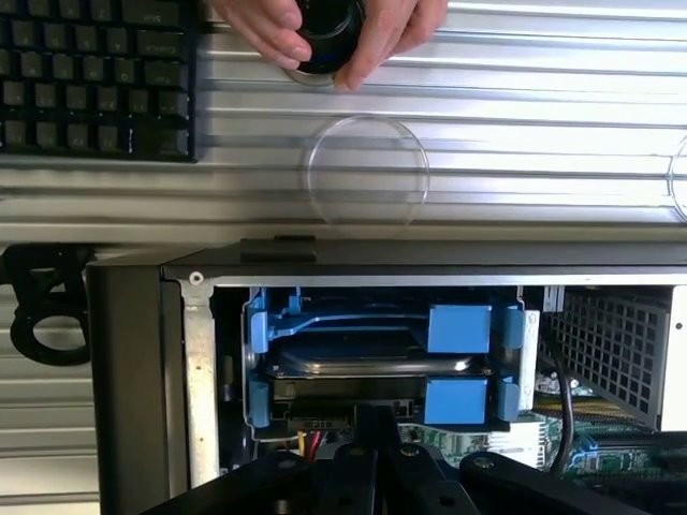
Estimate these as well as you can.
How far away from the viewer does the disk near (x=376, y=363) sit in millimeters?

185

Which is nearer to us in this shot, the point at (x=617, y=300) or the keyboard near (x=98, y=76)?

point at (x=617, y=300)

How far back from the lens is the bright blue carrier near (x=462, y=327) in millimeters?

176

